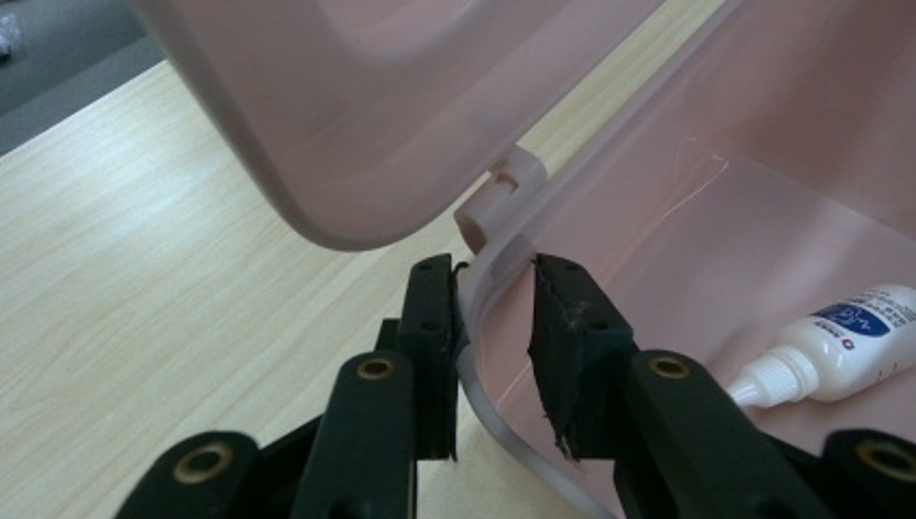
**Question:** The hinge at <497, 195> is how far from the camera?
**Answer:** about 7.6cm

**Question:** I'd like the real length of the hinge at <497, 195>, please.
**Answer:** about 1.8cm

